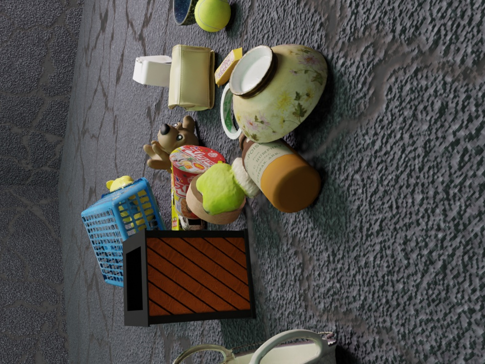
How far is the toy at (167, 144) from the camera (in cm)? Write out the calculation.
Edge pixels: (148, 166), (194, 121)
Physical size ≈ 13.1 cm
Apparent size = √((194 − 148)² + (166 − 121)²) = 64 px
Focal length ≈ 460 px
Depth = focal length × physical size ÷ apparent size = 460 × 13.1 ÷ 64 = 94.2 cm
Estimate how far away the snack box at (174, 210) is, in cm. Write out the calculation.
Edge pixels: (170, 173), (181, 230)
Physical size ≈ 12.3 cm
Apparent size = √((181 − 170)² + (230 − 173)²) = 58 px
Depth = focal length × physical size ÷ apparent size = 460 × 12.3 ÷ 58 = 97.6 cm
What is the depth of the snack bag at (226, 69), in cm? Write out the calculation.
Edge pixels: (241, 47), (218, 86)
Physical size ≈ 8.0 cm
Apparent size = √((241 − 218)² + (86 − 47)²) = 45 px
Depth = focal length × physical size ÷ apparent size = 460 × 8.0 ÷ 45 = 81.8 cm
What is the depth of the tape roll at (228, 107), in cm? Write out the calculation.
Edge pixels: (224, 86), (237, 138)
Physical size ≈ 8.9 cm
Apparent size = √((237 − 224)² + (138 − 86)²) = 54 px
Depth = focal length × physical size ÷ apparent size = 460 × 8.9 ÷ 54 = 75.8 cm
